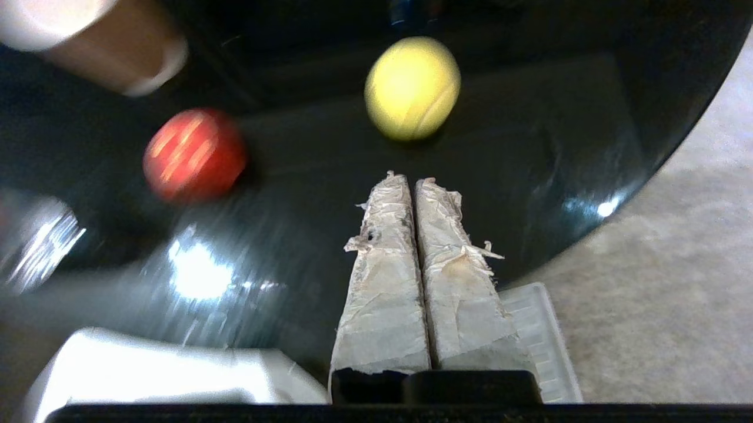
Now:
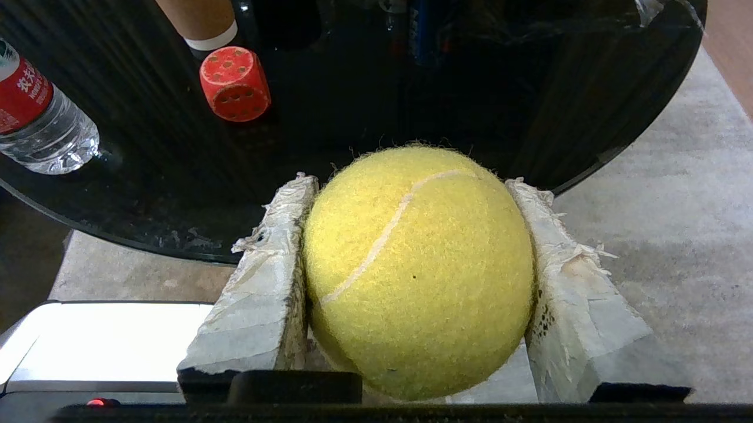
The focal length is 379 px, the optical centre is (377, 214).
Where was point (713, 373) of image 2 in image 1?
[705, 297]
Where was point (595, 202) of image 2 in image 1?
hidden
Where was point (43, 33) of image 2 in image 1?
out of view
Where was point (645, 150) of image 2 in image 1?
hidden
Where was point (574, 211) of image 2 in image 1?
hidden
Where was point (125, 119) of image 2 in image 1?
[90, 198]
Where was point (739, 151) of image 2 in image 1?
out of view
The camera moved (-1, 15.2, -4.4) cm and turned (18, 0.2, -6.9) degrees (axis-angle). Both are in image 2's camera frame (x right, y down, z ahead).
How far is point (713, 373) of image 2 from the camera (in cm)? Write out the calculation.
In image 1: (705, 297)
Lens distortion: small
With the camera's turn undone = (705, 297) rotated by (-18, -0.2, 6.9) degrees = (730, 483)
Disparity in y = 483 - 373 = 110 px
Pixels from centre = 483 - 214 = 269 px
Depth = (focal length · move down - pixels from centre · move ahead) / disparity = (379 · 15.2 - 269 · (-4.4)) / 110 = (5760.8 - (-1183.6)) / 110 = 6944.4 / 110 = 63.1 cm
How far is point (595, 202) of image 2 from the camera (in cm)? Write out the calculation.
In image 1: hidden, so can't triangulate
Estimated depth ≈ 78.9 cm
